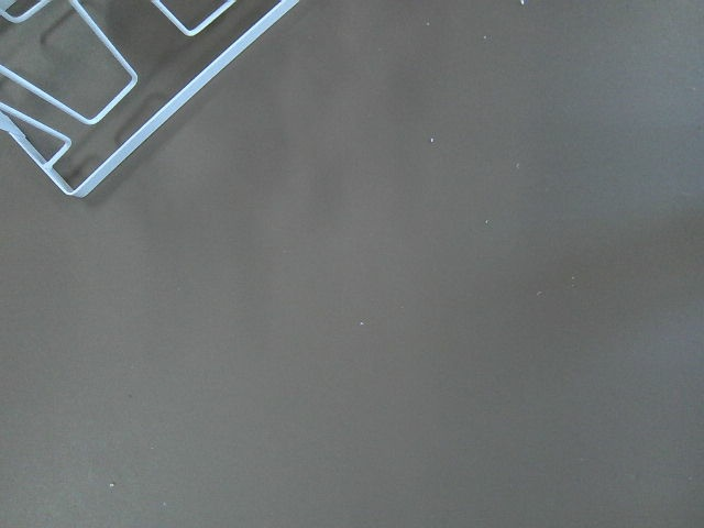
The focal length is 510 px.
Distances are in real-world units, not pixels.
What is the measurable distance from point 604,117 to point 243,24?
0.820 feet

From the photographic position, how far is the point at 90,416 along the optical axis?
1.136ft

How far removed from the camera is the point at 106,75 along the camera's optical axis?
1.115 ft

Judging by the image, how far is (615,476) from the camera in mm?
351

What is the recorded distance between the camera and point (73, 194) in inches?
13.20

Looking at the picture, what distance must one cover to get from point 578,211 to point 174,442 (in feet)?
1.035

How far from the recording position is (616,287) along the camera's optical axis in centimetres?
34.8

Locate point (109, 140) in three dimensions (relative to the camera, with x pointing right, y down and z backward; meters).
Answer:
(-0.162, -0.085, -0.342)

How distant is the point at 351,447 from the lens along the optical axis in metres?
0.349

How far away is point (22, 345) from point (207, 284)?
13.2cm

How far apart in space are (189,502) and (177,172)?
224 mm

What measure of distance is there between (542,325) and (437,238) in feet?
0.306

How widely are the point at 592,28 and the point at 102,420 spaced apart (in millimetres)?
424

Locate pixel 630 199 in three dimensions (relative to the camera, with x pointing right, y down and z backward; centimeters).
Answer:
(18.9, -4.6, -34.7)

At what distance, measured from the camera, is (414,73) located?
343 millimetres

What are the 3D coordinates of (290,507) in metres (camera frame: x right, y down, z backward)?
(-0.042, 0.164, -0.349)

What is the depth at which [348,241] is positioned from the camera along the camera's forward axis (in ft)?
1.133

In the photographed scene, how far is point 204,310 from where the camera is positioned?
345 millimetres
